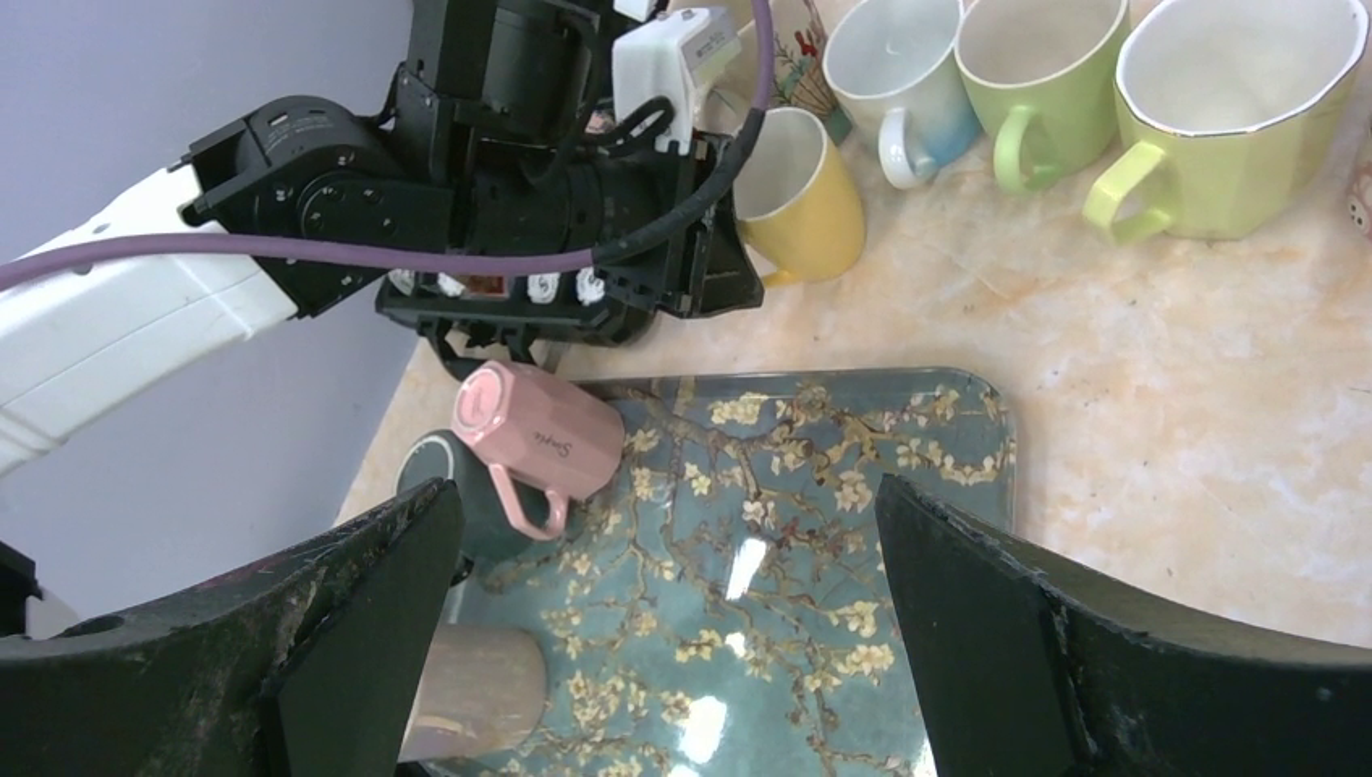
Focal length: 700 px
what depth is the pink mug at (536, 428) at
a) 47.4cm b) 102.2cm
a) 47.4cm

I'm wondering how far the blossom-patterned tray at (702, 606) is from the pink mug at (536, 428).
a) 26.0cm b) 16.2cm c) 10.1cm d) 6.3cm
b) 16.2cm

Compute the real length of the pink mug at (536, 428).
a) 7.3cm b) 21.3cm c) 12.5cm d) 36.4cm
c) 12.5cm

